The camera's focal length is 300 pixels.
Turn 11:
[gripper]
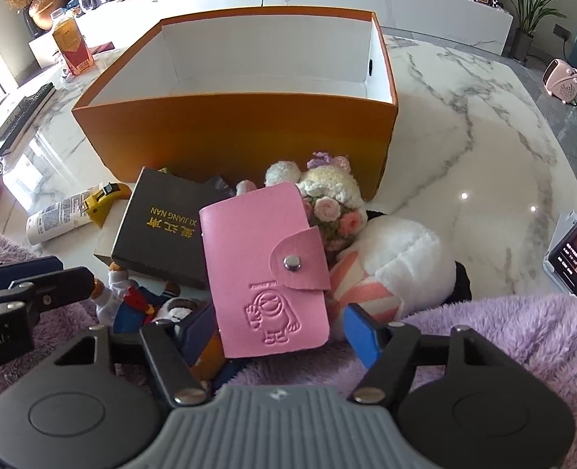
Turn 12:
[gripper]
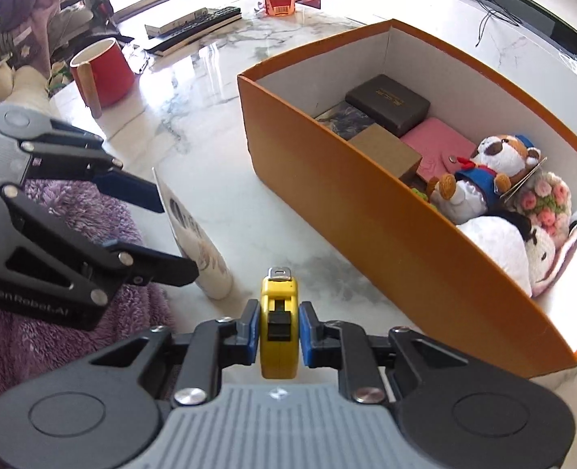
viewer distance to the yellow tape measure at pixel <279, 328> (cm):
13.1
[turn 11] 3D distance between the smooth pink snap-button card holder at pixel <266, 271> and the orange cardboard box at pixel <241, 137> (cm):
11.8
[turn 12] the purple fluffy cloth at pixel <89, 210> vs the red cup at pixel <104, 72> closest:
purple fluffy cloth
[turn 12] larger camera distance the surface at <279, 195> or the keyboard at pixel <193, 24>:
keyboard at pixel <193, 24>
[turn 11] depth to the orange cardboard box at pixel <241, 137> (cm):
23.8
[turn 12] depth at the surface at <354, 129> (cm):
29.5
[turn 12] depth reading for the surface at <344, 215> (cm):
21.1
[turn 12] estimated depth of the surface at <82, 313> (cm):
8.9
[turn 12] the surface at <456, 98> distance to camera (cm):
27.5
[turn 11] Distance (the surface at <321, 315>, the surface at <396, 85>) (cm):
37.4
